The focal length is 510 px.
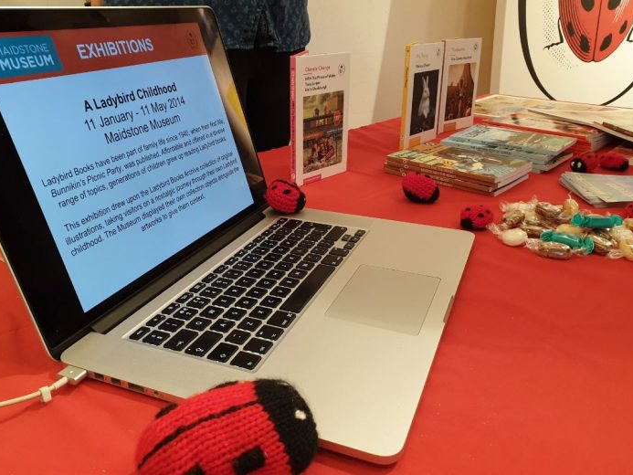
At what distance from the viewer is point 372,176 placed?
3.26 ft

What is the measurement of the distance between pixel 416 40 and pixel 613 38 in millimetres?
896

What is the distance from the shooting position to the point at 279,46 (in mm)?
1416

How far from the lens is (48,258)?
44 cm

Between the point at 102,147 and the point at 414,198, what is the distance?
1.65 feet

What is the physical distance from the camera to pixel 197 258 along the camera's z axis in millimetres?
597

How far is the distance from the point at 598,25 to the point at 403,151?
194 centimetres

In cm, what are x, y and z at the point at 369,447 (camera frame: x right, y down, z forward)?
(4, 14, 35)

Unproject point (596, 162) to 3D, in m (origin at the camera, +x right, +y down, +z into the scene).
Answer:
(0.55, -0.15, 1.02)

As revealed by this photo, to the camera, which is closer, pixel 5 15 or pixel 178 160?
pixel 5 15

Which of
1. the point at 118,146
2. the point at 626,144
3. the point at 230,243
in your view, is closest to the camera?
the point at 118,146

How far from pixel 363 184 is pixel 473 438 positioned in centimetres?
62

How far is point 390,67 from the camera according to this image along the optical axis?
101 inches

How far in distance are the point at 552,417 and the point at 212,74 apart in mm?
576

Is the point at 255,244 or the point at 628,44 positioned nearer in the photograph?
the point at 255,244

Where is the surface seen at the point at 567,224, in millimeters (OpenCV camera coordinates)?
(359, -19, 737)

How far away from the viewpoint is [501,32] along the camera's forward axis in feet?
8.30

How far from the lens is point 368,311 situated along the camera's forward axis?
51 centimetres

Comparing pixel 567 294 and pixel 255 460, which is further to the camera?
pixel 567 294

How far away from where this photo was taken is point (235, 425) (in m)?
0.32

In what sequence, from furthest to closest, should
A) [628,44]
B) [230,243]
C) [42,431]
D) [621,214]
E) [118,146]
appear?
[628,44]
[621,214]
[230,243]
[118,146]
[42,431]

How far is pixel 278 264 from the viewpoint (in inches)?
23.7

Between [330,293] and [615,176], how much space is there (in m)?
0.68
